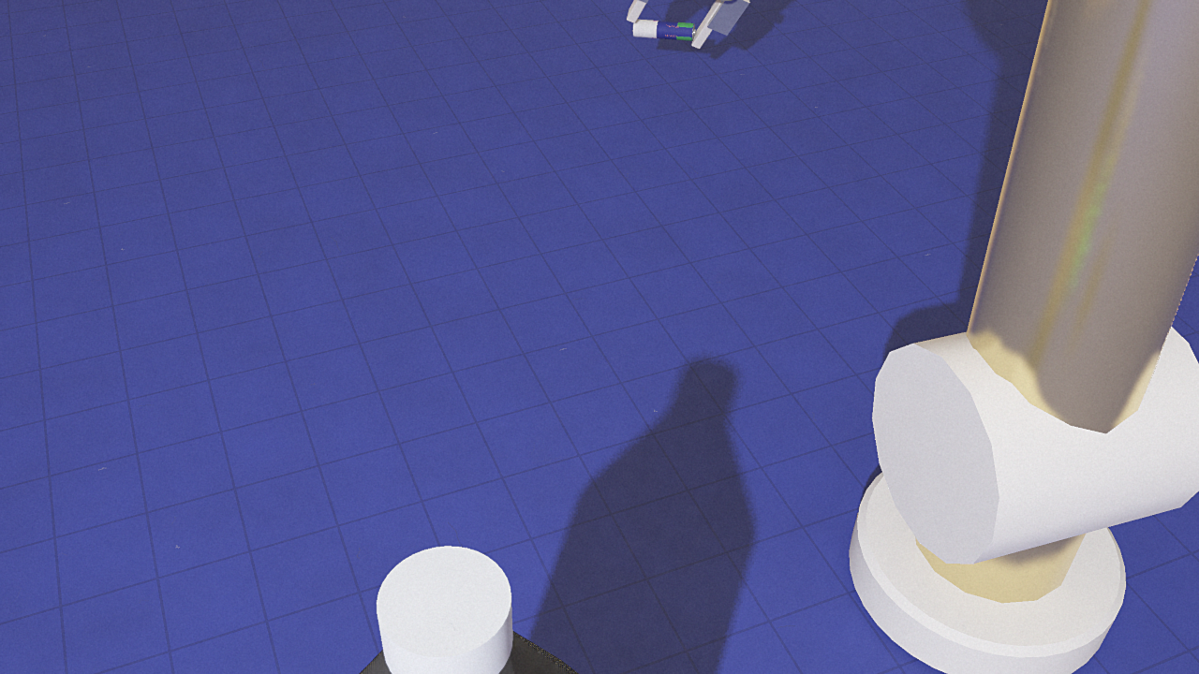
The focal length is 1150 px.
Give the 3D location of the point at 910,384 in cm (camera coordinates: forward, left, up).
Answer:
(56.2, -15.1, -2.3)

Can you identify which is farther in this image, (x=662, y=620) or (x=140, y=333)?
(x=140, y=333)

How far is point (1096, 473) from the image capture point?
51.9cm

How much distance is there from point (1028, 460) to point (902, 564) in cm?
12.7

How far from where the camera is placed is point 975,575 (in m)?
0.591

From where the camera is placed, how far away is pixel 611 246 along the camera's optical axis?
2.875 ft

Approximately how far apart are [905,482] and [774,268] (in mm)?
304

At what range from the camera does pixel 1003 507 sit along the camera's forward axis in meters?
0.510

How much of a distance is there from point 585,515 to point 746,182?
0.377 m

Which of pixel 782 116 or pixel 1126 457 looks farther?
pixel 782 116

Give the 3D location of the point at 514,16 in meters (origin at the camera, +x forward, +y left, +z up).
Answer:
(1.161, 0.085, 0.323)

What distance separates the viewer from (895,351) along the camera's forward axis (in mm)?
569

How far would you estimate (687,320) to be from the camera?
2.669ft

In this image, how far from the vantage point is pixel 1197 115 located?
1.388 feet

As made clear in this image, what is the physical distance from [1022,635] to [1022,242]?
216 millimetres

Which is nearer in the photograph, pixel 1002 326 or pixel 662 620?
pixel 1002 326

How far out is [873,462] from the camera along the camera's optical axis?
2.349 ft
